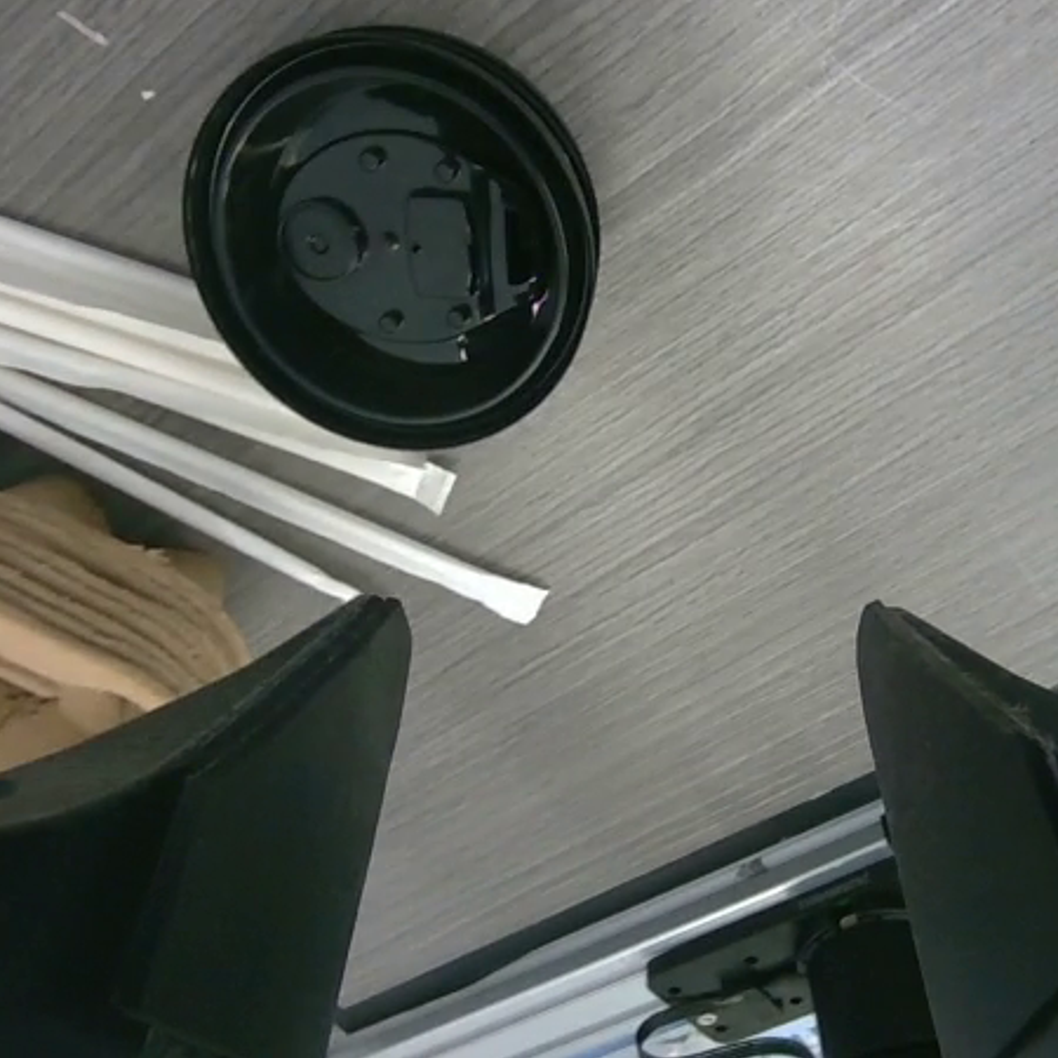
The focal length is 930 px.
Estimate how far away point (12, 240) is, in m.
0.23
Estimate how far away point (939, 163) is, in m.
0.23
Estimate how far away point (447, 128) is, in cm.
19.8
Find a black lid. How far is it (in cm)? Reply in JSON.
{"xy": [391, 205], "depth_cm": 21.0}
